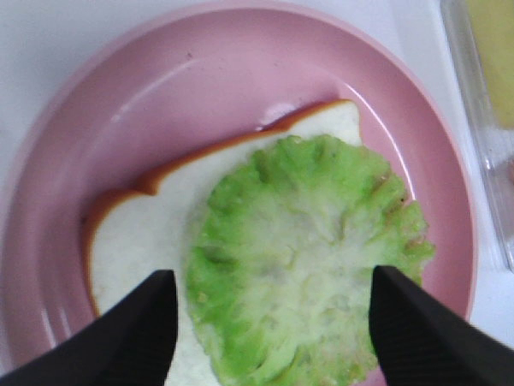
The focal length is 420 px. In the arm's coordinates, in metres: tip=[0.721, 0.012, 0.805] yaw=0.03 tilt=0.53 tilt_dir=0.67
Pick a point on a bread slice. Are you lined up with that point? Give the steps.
Bread slice: at (139, 228)
Spot straight below the gripper: (220, 264)
Error right in the image ≈ -0.028 m
Error up in the image ≈ 0.014 m
Image right, in the arm's axes = (cos(yaw), sin(yaw)) = (cos(0.03), sin(0.03)) = (1.000, 0.030)
Image up, in the arm's axes = (-sin(yaw), cos(yaw)) = (-0.030, 1.000)
Move = error right × image right + error up × image up = -0.028 × (1.000, 0.030) + 0.014 × (-0.030, 1.000) = (-0.028, 0.013) m
New position = tip + move = (0.721, 0.012) + (-0.028, 0.013) = (0.693, 0.025) m
Distance to move = √((-0.028)² + 0.013²) = 0.031 m
Lined up (within 0.02 m)? 0.031 ≥ 0.02, so no
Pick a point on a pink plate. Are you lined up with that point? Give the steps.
Pink plate: at (203, 74)
Spot straight below the gripper: (220, 264)
Error right in the image ≈ 0.000 m
Error up in the image ≈ 0.075 m
Image right, in the arm's axes = (cos(yaw), sin(yaw)) = (cos(0.03), sin(0.03)) = (1.000, 0.030)
Image up, in the arm's axes = (-sin(yaw), cos(yaw)) = (-0.030, 1.000)
Move = error right × image right + error up × image up = 0.000 × (1.000, 0.030) + 0.075 × (-0.030, 1.000) = (-0.002, 0.075) m
New position = tip + move = (0.721, 0.012) + (-0.002, 0.075) = (0.719, 0.087) m
Distance to move = √((-0.002)² + 0.075²) = 0.075 m
Lined up (within 0.02 m)? 0.075 ≥ 0.02, so no
